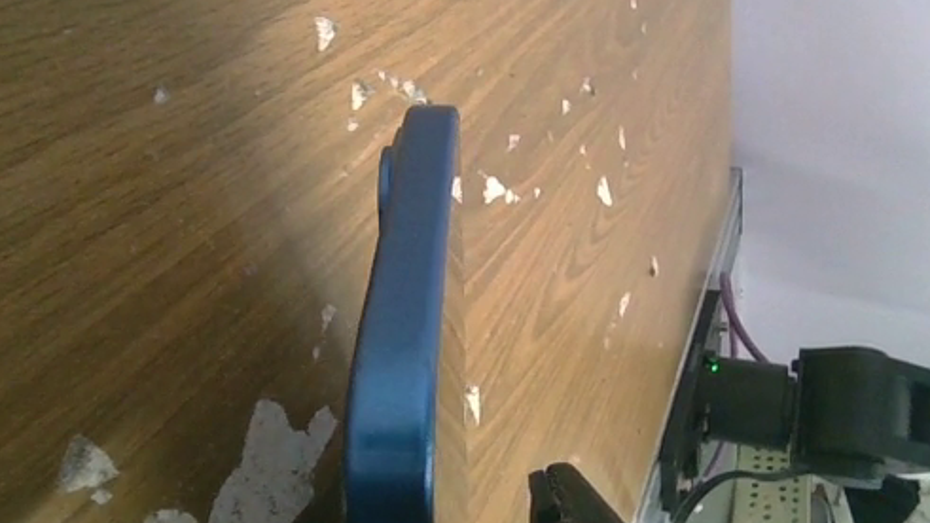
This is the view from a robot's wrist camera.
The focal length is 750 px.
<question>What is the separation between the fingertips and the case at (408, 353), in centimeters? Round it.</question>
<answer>around 4 cm</answer>
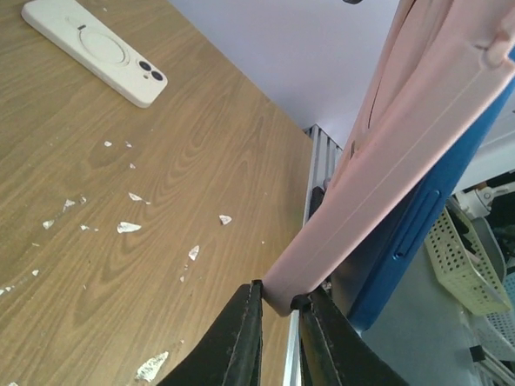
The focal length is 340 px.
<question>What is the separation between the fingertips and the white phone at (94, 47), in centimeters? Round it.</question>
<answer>around 39 cm</answer>
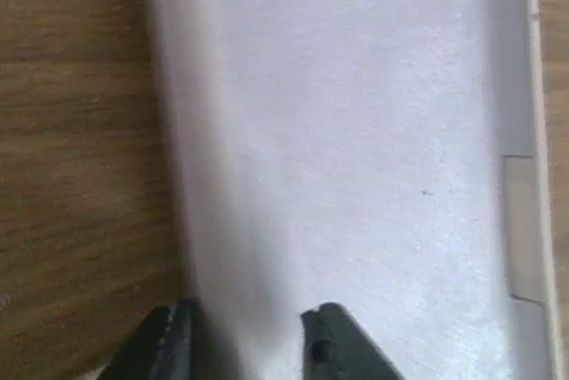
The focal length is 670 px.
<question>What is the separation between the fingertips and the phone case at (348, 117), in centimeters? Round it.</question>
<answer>around 4 cm</answer>
